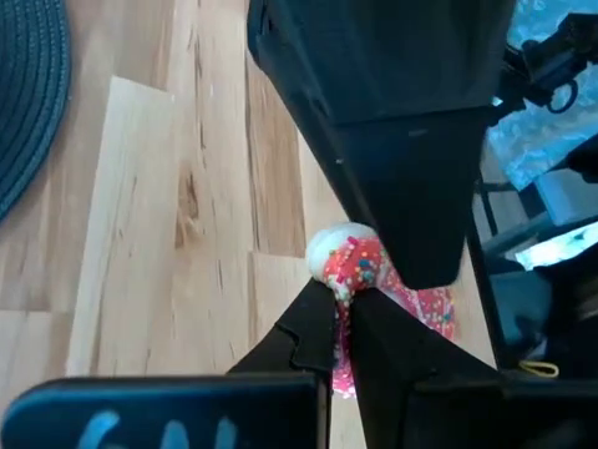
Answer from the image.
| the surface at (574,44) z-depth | 0.542 m. |
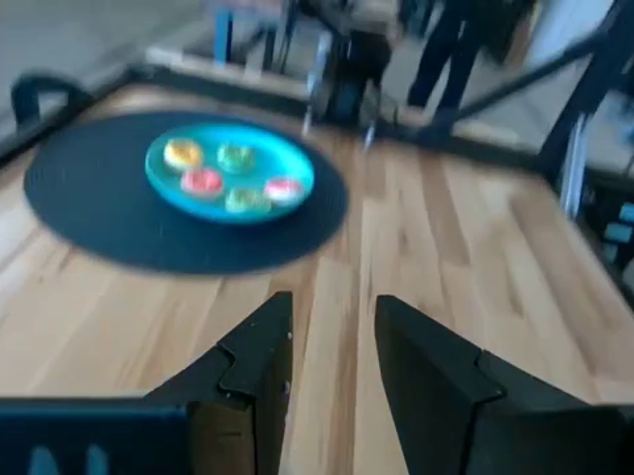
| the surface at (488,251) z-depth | 0.538 m. |
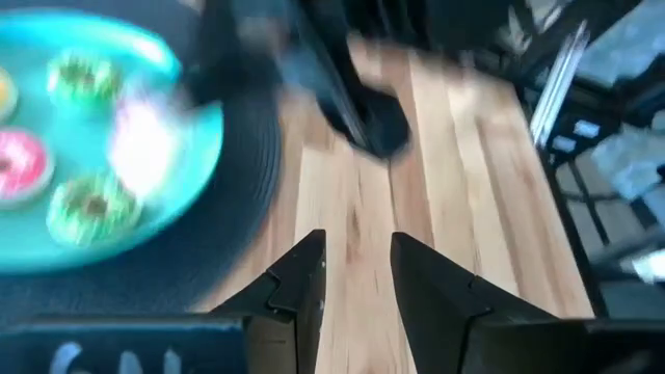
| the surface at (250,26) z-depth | 0.138 m. |
